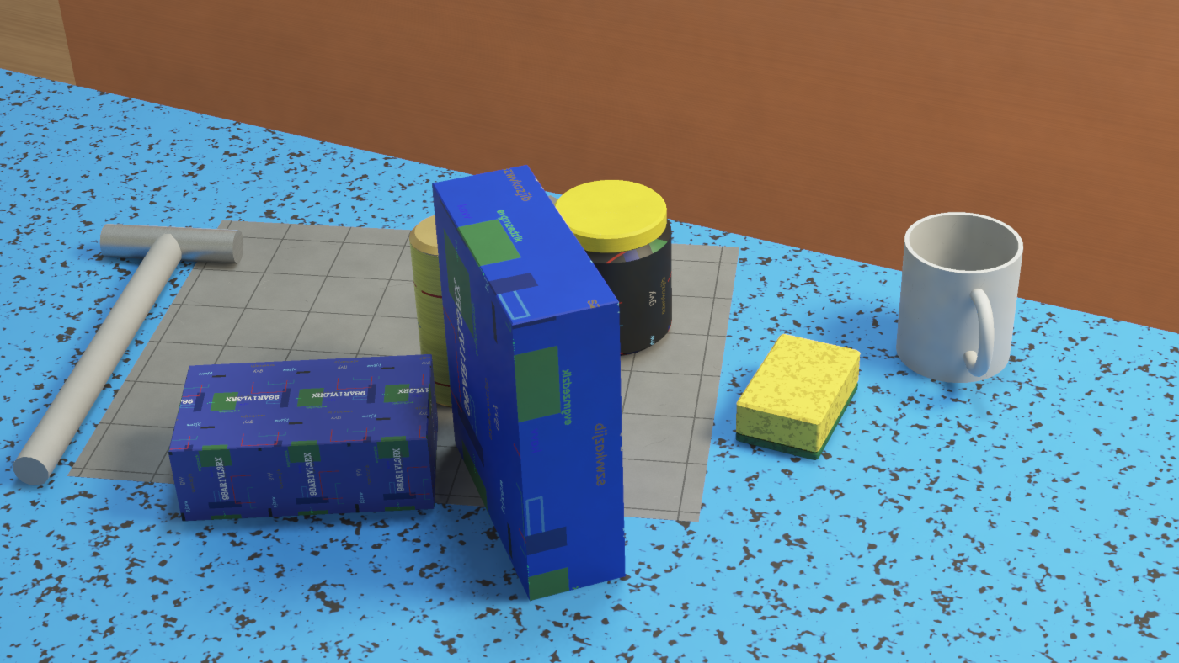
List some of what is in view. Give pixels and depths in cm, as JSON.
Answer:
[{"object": "sponge", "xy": [797, 396], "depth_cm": 122.8}, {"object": "box", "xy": [306, 437], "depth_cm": 116.3}]

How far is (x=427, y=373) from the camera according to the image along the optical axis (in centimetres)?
121.9

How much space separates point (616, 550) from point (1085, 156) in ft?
2.313

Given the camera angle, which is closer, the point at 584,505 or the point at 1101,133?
the point at 584,505

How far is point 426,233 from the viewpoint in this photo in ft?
4.015

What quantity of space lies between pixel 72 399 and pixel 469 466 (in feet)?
0.944

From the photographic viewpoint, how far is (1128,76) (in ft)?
5.074

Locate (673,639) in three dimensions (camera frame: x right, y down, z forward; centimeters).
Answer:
(5.0, 18.4, 108.7)

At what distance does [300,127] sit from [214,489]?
0.903 meters

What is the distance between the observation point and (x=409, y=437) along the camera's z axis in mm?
1161

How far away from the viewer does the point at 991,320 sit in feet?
4.028

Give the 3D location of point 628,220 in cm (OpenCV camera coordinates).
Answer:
(2.8, -7.9, 128.8)

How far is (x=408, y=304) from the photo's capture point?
139.6 centimetres

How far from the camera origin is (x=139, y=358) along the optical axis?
4.420 feet

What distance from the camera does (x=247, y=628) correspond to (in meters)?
1.105

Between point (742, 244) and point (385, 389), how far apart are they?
1.232ft

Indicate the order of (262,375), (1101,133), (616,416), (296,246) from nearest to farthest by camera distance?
(616,416) < (262,375) < (296,246) < (1101,133)

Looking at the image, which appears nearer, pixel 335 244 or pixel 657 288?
pixel 657 288
